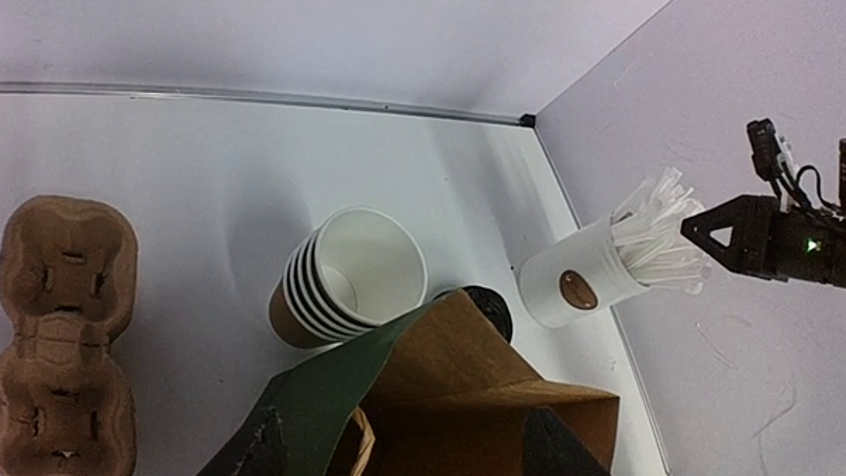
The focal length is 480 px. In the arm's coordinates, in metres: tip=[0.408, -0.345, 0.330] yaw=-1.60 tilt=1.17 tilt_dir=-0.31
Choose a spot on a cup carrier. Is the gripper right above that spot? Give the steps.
Cup carrier: pixel (58, 364)
Spot straight below the gripper: (183, 455)
Offset right in the image: about -0.104 m
Offset up in the image: about 0.037 m
Image right, in the arm's axes = (cos(yaw), sin(yaw)) = (cos(-1.60), sin(-1.60)) = (-0.029, -1.000)
Image up, in the arm's axes = (-sin(yaw), cos(yaw)) = (1.000, -0.029)
Move = offset right * image right + offset up * image up = -0.104 * (-0.029, -1.000) + 0.037 * (1.000, -0.029) = (0.040, 0.103) m
Target = tip + move = (0.408, -0.345) + (0.040, 0.103) = (0.448, -0.242) m
Distance to move = sqrt(0.040^2 + 0.103^2) = 0.110 m
Lined up (within 0.02 m)? 0.110 >= 0.02, so no
